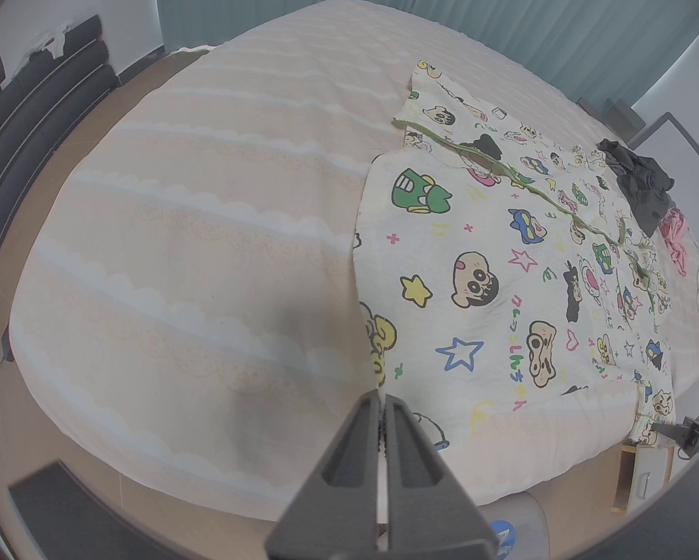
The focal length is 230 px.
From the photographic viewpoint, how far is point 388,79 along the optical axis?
26.9 cm

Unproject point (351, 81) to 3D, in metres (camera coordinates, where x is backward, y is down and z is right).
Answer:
(-0.252, -0.264, -0.005)

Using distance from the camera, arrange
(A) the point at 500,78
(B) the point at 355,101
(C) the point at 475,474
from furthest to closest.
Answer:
(A) the point at 500,78 → (B) the point at 355,101 → (C) the point at 475,474

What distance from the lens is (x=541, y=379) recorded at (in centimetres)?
12.9

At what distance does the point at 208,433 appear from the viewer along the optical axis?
105 millimetres

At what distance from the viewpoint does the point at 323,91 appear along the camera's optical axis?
23.2 centimetres

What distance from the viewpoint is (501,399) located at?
0.401ft

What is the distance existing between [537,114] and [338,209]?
610 millimetres

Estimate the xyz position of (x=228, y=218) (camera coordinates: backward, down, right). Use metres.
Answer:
(-0.152, -0.042, -0.085)

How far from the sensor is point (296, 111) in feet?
0.684

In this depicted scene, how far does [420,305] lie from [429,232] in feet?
0.184

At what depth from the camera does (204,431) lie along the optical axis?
10.5cm

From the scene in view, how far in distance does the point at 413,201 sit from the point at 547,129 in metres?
0.514

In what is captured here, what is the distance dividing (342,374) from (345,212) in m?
0.109

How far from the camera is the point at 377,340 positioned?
0.425 ft

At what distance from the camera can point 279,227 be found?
0.154 meters

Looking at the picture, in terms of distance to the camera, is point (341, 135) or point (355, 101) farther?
point (355, 101)

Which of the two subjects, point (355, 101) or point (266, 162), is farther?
point (355, 101)

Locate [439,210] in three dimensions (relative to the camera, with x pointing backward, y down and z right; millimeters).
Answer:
(-166, -54, 69)

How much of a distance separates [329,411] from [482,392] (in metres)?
0.094

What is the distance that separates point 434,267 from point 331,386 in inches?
3.94

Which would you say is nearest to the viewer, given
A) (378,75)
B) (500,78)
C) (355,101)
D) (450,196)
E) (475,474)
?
(475,474)

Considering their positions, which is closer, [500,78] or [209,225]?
[209,225]
